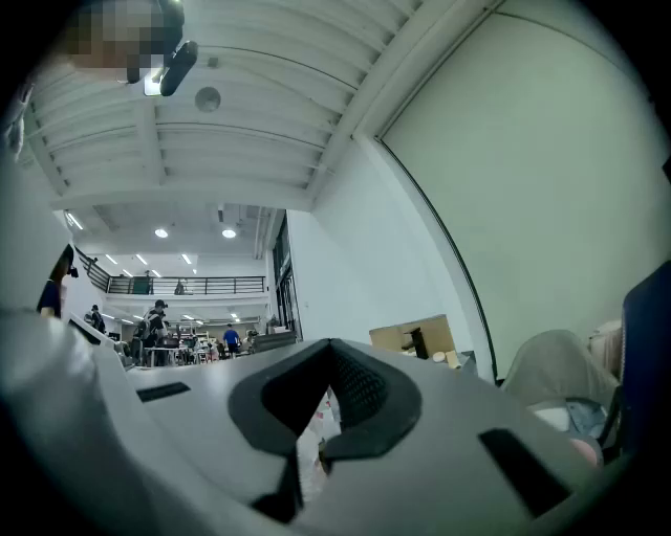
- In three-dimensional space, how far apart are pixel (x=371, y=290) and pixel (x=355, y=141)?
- 1.391 m
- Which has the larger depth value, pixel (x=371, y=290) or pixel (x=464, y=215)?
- pixel (x=371, y=290)
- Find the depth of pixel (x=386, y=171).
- 1.001 m
